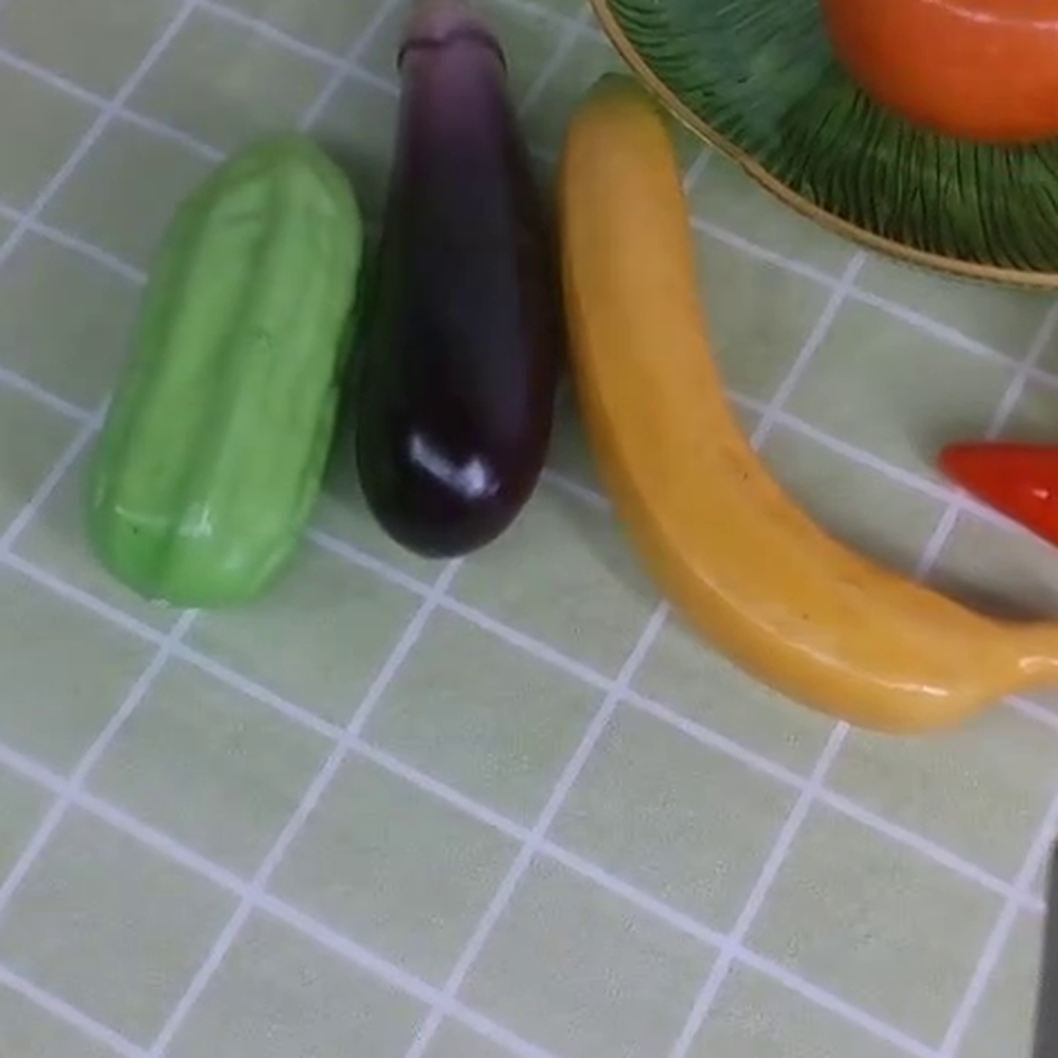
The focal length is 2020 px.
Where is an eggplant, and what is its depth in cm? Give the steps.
Position in the image: (455, 363)
Edge pixels: (373, 258), (559, 285)
Apparent size = sqrt((559 - 373)^2 + (285 - 258)^2) = 188 px
Physical size ≈ 4.4 cm
Depth = focal length * physical size / apparent size = 2020 * 4.4 / 188 = 47.3 cm
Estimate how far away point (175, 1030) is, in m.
0.429
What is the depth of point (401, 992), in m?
0.429
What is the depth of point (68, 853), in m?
0.446
